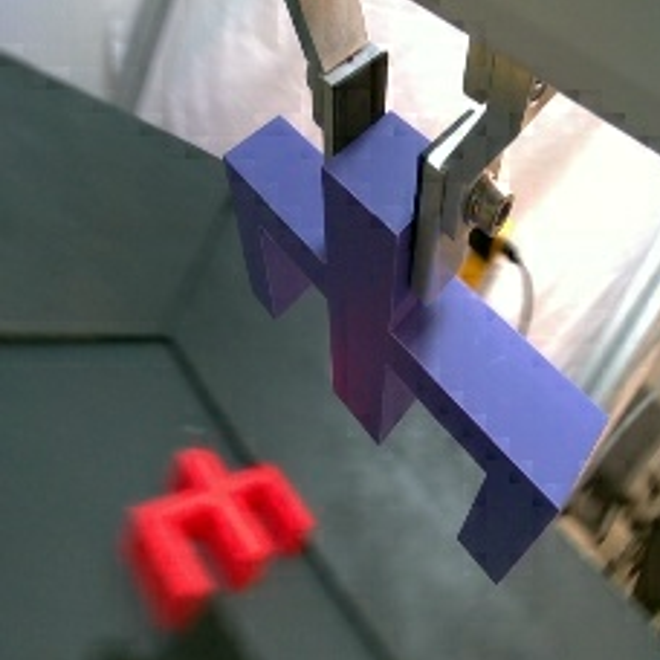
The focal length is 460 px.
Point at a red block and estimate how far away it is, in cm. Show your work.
Pixel: (235, 522)
Edges: (134, 571), (278, 475)
Span in pixels = √((278 − 134)² + (571 − 475)²) = 173 px
Physical span ≈ 15.4 cm
Depth = focal length × physical span / span in pixels = 460 × 15.4 / 173 = 40.9 cm
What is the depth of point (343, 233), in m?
0.140
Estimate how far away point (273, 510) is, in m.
0.449
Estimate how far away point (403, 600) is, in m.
0.439
